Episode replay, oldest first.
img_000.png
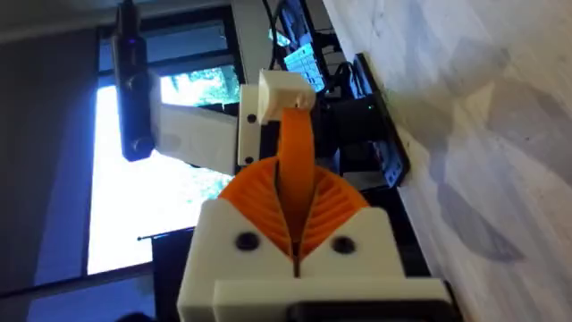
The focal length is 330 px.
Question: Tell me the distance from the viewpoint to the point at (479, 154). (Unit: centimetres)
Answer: 26.9

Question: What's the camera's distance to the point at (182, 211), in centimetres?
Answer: 245.7

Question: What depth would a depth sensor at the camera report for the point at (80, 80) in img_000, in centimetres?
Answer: 271.4

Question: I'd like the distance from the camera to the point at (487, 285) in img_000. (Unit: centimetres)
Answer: 29.4

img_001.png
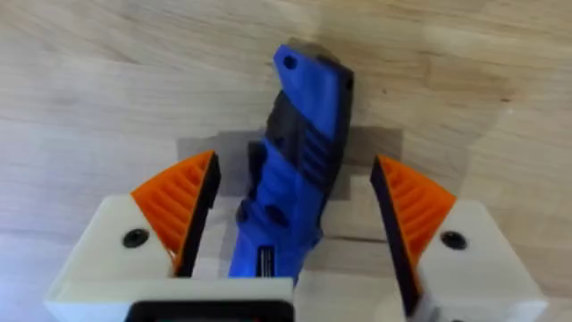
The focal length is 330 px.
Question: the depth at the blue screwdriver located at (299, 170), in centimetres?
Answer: 18.3

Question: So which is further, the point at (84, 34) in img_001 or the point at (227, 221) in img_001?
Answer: point at (227, 221) in img_001

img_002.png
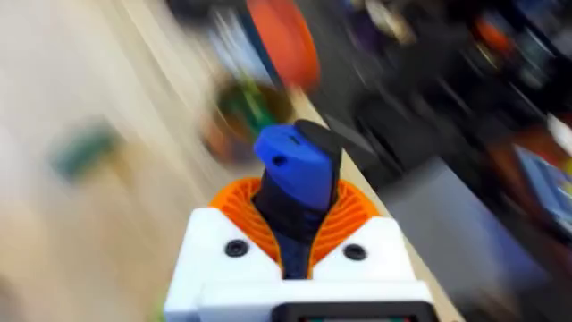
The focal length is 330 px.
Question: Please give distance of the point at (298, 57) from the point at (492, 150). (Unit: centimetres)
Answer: 105.6

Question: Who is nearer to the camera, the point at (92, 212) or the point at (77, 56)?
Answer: point at (92, 212)

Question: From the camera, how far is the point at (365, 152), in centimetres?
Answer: 165.5

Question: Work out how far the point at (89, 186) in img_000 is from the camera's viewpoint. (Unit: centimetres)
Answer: 234.5

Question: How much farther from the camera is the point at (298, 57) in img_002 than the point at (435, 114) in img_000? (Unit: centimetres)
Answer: 25.4

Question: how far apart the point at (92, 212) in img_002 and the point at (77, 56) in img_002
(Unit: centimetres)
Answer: 26.1

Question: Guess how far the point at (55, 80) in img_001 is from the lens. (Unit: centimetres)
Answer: 20.2

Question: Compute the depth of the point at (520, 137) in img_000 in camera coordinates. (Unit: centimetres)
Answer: 22.3

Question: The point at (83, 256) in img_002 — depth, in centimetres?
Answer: 35.8

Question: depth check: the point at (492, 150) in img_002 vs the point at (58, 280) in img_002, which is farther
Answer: point at (492, 150) in img_002

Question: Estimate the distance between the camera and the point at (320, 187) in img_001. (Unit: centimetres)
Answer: 19.3

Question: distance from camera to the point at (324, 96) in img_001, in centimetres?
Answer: 17.3

